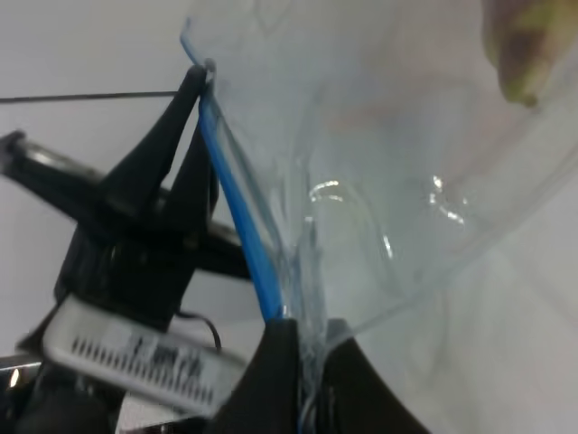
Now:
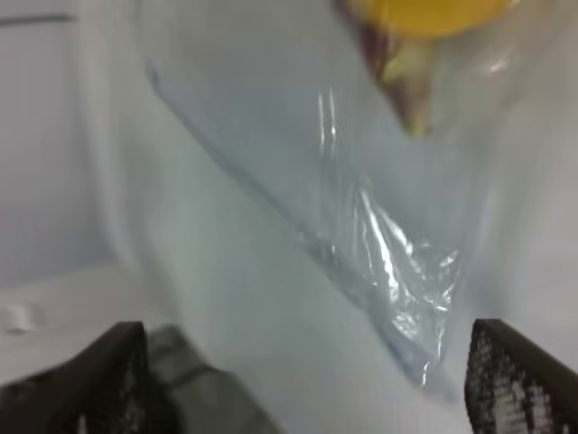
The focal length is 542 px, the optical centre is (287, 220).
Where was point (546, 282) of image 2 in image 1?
out of view
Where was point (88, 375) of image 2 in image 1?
on the gripper
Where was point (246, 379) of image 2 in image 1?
out of view
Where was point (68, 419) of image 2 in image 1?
on the gripper
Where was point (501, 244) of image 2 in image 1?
out of view
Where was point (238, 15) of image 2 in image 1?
[426, 102]
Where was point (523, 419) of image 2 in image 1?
on the gripper
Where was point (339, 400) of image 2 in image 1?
out of view
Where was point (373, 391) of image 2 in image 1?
out of view
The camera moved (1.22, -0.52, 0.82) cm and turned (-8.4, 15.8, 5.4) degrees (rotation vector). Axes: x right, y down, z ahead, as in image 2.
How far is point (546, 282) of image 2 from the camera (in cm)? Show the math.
Same point in image 1: out of view, so can't triangulate
Depth by eye ~ 20.0 cm
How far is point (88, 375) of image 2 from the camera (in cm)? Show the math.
Same point in image 1: it moves with the camera, so can't triangulate
Depth by eye ~ 10.3 cm
